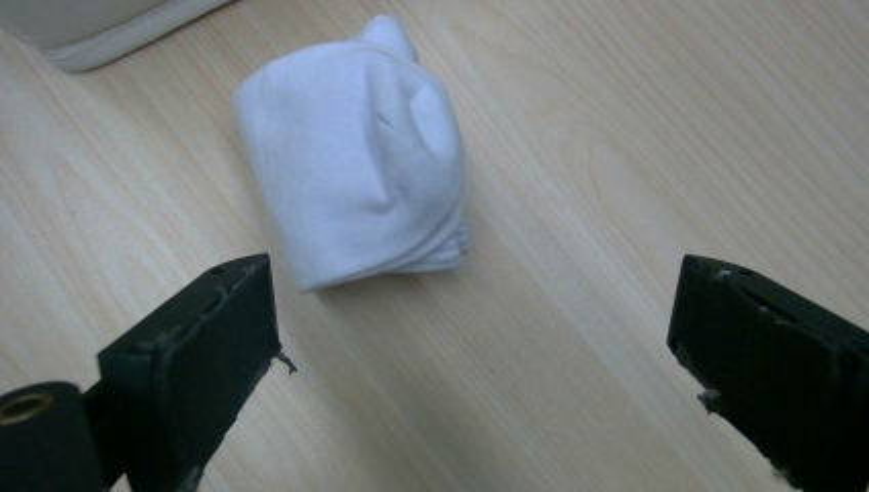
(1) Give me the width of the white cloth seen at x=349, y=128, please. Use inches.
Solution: 2.8 in
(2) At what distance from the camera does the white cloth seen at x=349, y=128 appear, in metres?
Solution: 0.148 m
